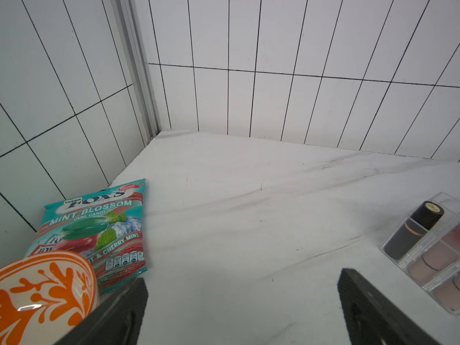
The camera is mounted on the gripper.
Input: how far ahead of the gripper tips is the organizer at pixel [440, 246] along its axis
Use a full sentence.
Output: Ignoring sideways offset, the organizer is ahead of the fingertips along the gripper's pointing direction by 7.9 cm.
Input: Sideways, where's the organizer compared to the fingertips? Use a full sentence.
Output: The lateral move that lines the hand up with the organizer is 20.9 cm to the right.
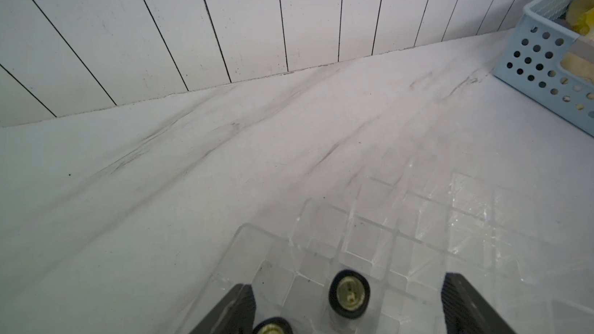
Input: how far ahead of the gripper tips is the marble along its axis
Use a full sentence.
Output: Ignoring sideways offset, the marble is ahead of the fingertips along the gripper's pointing direction by 10.5 cm.
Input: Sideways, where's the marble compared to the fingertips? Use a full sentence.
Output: The lateral move that lines the hand up with the marble is 18.3 cm to the left.
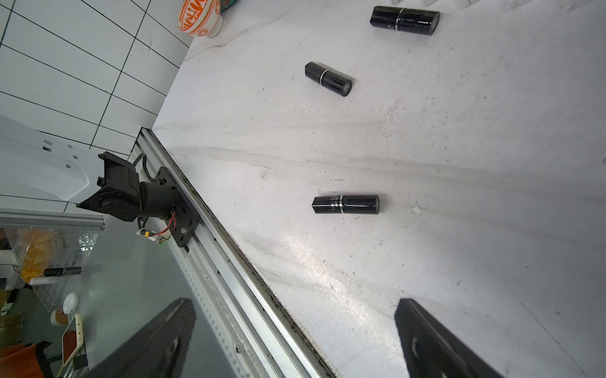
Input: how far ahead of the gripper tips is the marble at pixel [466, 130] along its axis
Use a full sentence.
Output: Ignoring sideways offset, the marble at pixel [466, 130] is ahead of the fingertips along the gripper's pointing direction by 15.0 cm.
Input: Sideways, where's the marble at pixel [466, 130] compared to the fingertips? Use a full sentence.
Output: The lateral move that lines the hand up with the marble at pixel [466, 130] is 16.8 cm to the right.
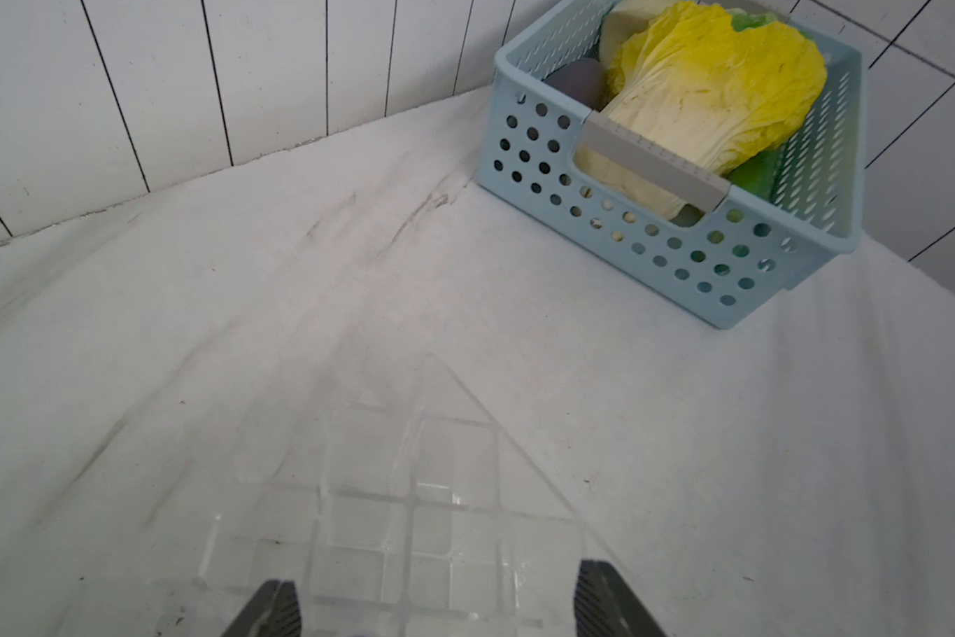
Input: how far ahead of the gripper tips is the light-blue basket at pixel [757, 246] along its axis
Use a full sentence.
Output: Ignoring sideways offset, the light-blue basket is ahead of the fingertips along the gripper's pointing direction by 17.4 cm.
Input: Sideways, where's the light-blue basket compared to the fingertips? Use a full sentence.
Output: The lateral move that lines the hand up with the light-blue basket is 17.9 cm to the right.
